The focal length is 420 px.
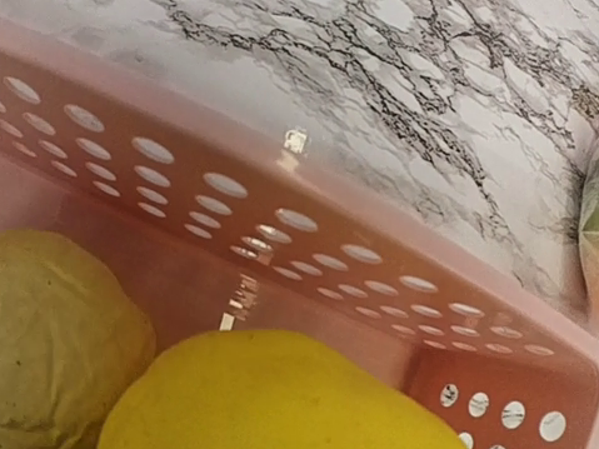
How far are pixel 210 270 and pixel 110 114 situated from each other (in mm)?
82

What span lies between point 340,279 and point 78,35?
0.134 metres

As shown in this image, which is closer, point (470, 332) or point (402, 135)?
point (470, 332)

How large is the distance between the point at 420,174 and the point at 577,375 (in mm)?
105

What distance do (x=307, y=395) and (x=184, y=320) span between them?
0.264 ft

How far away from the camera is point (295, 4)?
170 millimetres

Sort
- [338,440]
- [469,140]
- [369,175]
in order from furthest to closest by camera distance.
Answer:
1. [469,140]
2. [369,175]
3. [338,440]

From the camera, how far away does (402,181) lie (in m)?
0.172

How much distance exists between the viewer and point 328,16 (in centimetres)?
17.4

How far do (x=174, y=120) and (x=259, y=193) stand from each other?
0.069 ft

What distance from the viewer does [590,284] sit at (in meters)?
0.192

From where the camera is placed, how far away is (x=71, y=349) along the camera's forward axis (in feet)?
0.236

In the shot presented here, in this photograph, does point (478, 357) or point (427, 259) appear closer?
point (427, 259)

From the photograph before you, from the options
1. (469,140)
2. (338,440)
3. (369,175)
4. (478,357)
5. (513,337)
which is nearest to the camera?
(338,440)

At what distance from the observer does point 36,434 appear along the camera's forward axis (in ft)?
0.204

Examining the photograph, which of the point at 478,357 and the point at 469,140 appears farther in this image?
the point at 469,140

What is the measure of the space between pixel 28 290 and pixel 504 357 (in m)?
0.130

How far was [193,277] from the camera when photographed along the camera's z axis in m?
0.138

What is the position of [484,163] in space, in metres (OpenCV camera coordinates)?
(0.089, -0.030, 0.189)

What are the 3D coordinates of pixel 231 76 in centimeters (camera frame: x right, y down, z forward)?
(-2.6, -5.7, 15.5)

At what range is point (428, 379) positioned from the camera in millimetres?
151

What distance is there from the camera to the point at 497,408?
11.6 centimetres

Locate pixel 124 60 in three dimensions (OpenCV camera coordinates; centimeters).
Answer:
(-6.6, -6.3, 14.3)
